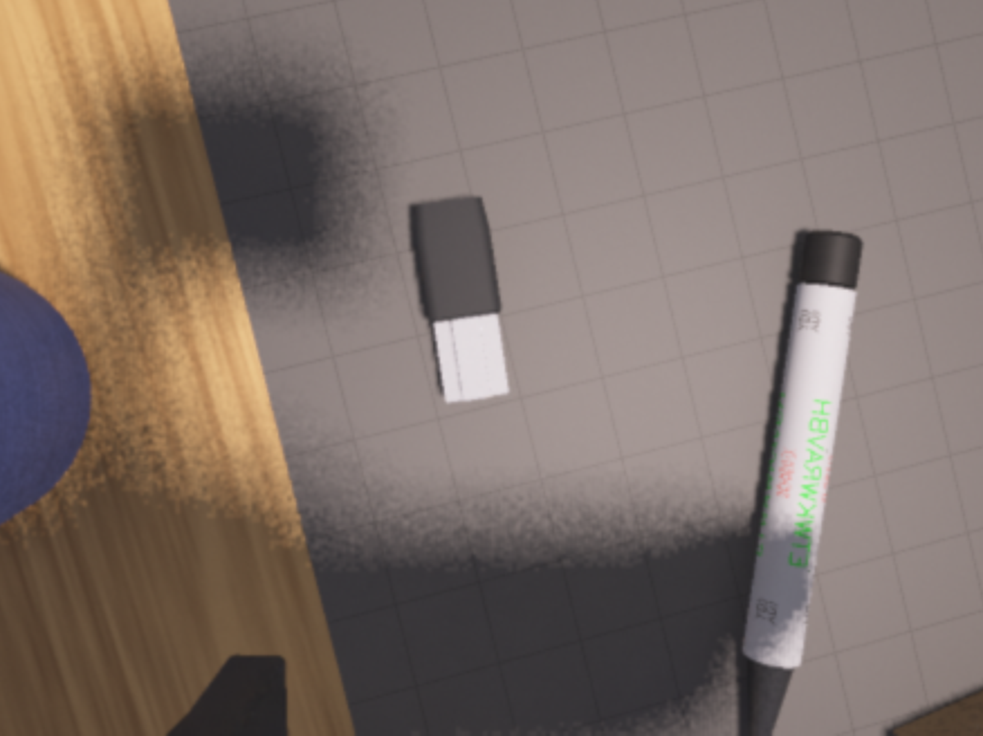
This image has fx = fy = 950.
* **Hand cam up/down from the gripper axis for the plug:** Up
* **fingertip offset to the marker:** 1.4 inches right / 0.5 inches up / 2.6 inches forward
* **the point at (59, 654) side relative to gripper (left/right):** Left
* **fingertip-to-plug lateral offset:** 1.1 inches left
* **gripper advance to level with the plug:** 2.5 inches
